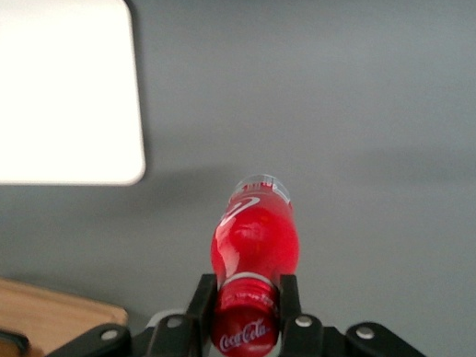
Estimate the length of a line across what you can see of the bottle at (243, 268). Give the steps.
True span ≈ 4.0 cm
Opposite edges: (213, 268), (295, 268)
Span in the image = 295 - 213 = 82 px
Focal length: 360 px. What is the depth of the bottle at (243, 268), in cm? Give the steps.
Distance = focal length * true span / span in the image = 360 * 4.0 / 82 = 17.6 cm
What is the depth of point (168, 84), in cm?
47.6
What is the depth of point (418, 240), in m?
0.576
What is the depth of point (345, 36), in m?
0.467
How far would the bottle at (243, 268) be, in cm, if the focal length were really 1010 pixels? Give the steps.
Distance = focal length * true span / span in the image = 1010 * 4.0 / 82 = 49.3 cm
